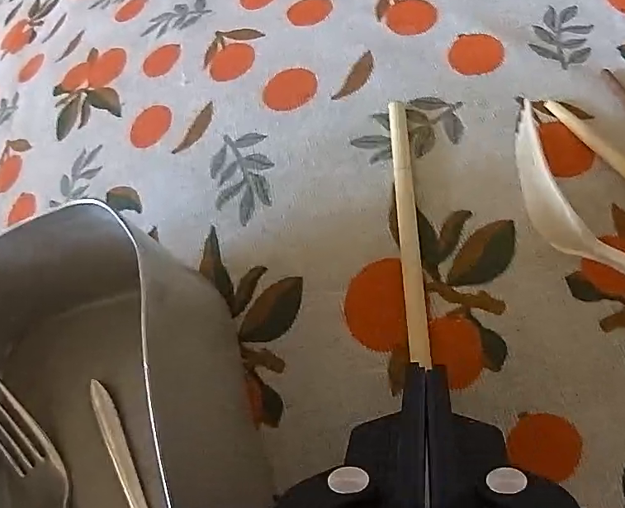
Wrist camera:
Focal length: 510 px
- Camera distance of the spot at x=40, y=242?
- 13.2 centimeters
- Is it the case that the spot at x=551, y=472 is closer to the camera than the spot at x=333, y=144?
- yes
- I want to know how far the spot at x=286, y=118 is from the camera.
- 18.1 centimeters
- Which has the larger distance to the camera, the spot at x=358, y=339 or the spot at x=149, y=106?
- the spot at x=149, y=106
